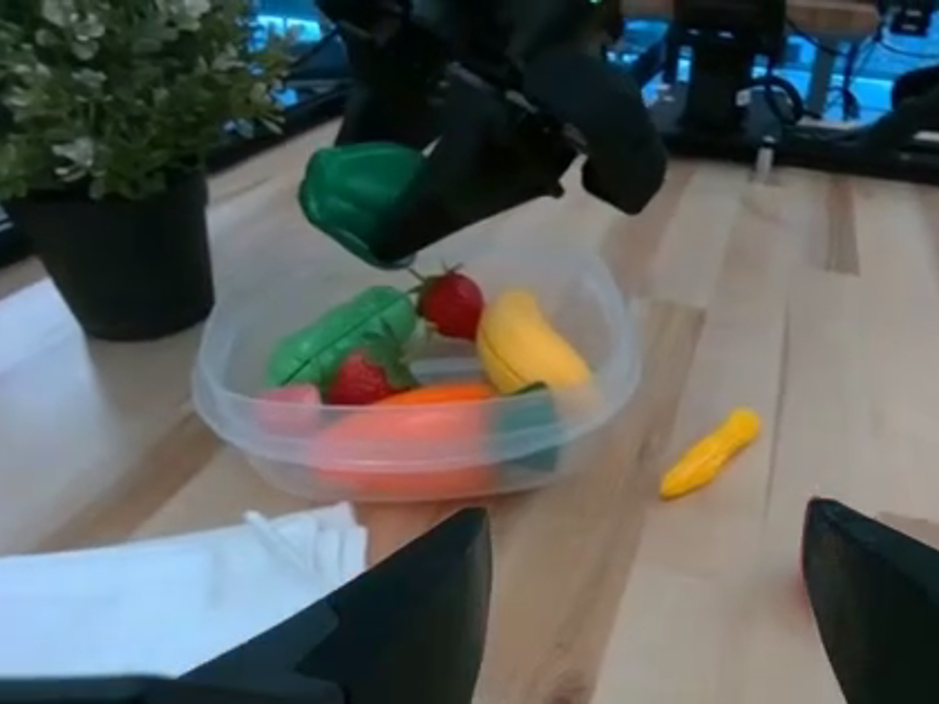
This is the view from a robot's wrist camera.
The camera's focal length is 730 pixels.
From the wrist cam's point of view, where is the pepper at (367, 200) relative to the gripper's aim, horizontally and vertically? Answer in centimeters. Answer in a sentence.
You'd go 9.5 centimeters left and 3.6 centimeters up.
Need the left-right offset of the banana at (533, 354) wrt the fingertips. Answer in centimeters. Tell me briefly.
From here, 3.0 centimeters left.
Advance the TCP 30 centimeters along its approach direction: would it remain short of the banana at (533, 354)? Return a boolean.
false
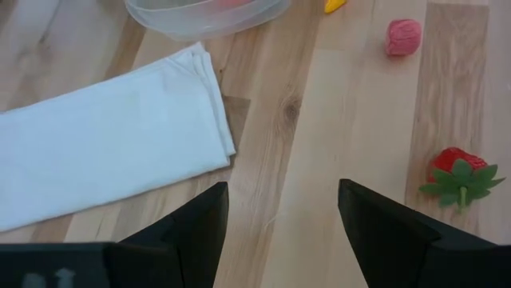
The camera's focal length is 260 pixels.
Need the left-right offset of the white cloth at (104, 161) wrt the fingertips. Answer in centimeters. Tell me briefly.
From here, 15.2 centimeters left.
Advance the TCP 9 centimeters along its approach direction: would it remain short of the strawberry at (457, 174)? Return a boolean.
false
